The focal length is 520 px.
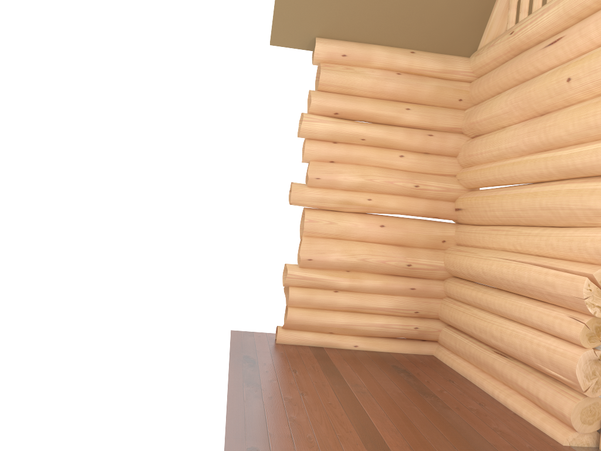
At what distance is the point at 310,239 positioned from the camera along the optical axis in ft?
24.4

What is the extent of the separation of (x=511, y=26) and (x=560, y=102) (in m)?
1.99

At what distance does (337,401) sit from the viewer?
205 inches

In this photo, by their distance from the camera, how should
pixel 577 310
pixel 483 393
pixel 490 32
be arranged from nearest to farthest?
1. pixel 577 310
2. pixel 483 393
3. pixel 490 32

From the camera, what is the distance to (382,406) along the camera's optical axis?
5186mm

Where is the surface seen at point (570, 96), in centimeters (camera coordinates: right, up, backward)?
(270, 129, -521)

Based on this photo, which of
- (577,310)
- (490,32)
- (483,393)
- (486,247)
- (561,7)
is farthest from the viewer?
(490,32)

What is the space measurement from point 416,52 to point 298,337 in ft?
14.6

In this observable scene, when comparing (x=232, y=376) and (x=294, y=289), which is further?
(x=294, y=289)

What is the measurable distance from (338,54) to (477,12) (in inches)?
78.7

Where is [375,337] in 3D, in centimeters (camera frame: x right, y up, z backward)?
(111, -165, -766)

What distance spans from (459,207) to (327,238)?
1.96m

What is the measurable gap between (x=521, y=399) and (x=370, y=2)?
531cm

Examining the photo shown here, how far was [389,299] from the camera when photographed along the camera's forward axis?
7587mm

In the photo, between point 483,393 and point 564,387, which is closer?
point 564,387

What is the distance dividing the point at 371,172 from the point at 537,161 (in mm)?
2399

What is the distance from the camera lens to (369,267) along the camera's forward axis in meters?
7.49

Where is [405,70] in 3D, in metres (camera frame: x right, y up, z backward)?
(1.52, 2.24, -7.50)

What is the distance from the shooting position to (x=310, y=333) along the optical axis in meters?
7.48

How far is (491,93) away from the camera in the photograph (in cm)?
702

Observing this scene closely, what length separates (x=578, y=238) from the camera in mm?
4892

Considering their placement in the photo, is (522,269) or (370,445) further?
(522,269)

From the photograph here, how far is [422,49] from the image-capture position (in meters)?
7.54
